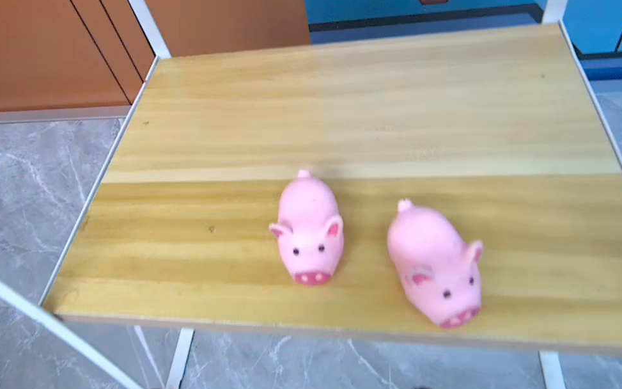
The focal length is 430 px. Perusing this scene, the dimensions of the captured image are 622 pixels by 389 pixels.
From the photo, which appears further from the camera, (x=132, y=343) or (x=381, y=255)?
(x=132, y=343)

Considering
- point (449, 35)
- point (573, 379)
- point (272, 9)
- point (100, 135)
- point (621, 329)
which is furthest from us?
point (100, 135)

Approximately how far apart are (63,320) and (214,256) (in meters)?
0.086

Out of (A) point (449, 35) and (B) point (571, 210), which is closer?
(B) point (571, 210)

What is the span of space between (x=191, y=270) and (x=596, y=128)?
22.1 cm

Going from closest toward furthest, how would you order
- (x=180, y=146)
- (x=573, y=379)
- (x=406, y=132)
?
1. (x=406, y=132)
2. (x=180, y=146)
3. (x=573, y=379)

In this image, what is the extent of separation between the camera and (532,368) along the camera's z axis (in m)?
0.325

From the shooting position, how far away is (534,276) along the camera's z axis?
19.2cm

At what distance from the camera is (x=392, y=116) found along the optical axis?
0.259 m

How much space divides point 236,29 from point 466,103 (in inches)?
12.75

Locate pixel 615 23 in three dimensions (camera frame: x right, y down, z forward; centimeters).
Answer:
(30.9, -16.4, 44.6)

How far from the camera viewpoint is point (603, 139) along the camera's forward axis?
0.743ft

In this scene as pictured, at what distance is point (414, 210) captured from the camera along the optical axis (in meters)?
0.191

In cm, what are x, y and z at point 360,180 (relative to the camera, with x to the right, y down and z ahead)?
(2.6, -0.8, 23.5)

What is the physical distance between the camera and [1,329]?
1.331 feet

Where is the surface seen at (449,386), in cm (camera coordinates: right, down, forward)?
(9.9, 12.9, 32.6)

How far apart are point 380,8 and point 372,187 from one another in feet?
0.955

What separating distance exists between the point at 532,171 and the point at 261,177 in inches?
5.62

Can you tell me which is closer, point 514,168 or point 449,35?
point 514,168

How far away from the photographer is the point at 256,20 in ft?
1.575

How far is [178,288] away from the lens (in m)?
0.215

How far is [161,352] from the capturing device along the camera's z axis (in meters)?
0.372

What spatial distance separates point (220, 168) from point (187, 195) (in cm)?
2.5
